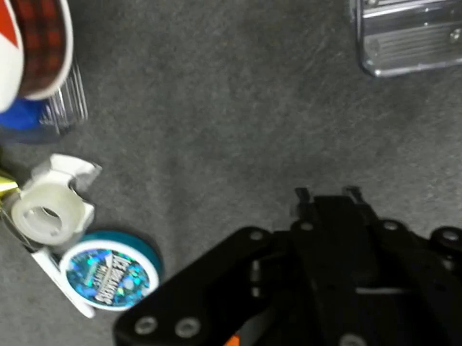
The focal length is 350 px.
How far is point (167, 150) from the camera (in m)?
0.242
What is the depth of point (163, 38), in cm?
20.7
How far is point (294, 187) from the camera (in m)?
0.257
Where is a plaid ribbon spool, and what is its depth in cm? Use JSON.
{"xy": [48, 37], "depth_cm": 16.0}
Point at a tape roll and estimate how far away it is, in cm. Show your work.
Location: (48, 212)
Edge pixels: (31, 190), (69, 240)
Size in the image = sqrt((69 - 31)**2 + (240 - 190)**2) = 63 px
Real size ~ 4.5 cm
Distance = focal length * real size / size in the image = 350 * 4.5 / 63 = 25.0 cm
